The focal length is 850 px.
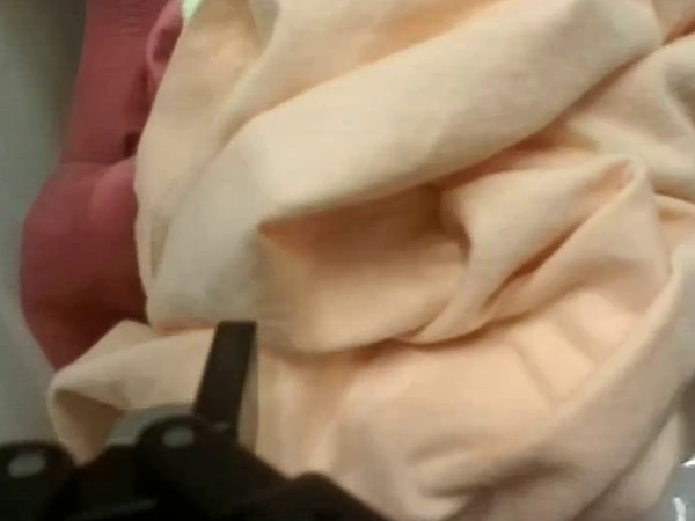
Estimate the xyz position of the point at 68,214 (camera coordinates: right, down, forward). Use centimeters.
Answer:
(-7.8, -1.3, 23.6)

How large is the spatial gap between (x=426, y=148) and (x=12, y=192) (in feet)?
0.501

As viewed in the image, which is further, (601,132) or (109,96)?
(109,96)

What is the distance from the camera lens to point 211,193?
17.1 cm

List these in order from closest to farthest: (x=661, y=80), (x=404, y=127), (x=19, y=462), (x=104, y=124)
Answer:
(x=19, y=462) < (x=404, y=127) < (x=661, y=80) < (x=104, y=124)

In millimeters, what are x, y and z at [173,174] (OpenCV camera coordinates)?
(-42, -21, 201)

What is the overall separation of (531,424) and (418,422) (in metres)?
0.021

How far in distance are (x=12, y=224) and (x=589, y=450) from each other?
17.9cm

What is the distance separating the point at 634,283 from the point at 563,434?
1.28 inches

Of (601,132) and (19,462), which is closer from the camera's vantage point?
(19,462)

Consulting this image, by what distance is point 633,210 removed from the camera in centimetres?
16.4

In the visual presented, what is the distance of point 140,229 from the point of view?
0.703 ft

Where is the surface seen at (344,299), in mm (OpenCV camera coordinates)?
(-1, 8, 171)

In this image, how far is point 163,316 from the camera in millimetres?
186

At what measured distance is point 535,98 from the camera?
0.530 ft

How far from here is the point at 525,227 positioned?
0.163m

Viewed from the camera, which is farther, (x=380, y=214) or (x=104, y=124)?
(x=104, y=124)

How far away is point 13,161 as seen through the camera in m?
0.259

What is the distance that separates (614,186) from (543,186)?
15 millimetres

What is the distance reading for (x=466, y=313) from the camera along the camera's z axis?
6.52 inches

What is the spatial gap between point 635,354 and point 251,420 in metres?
0.072

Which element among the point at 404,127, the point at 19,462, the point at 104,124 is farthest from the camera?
the point at 104,124

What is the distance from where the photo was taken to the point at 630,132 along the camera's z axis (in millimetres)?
175
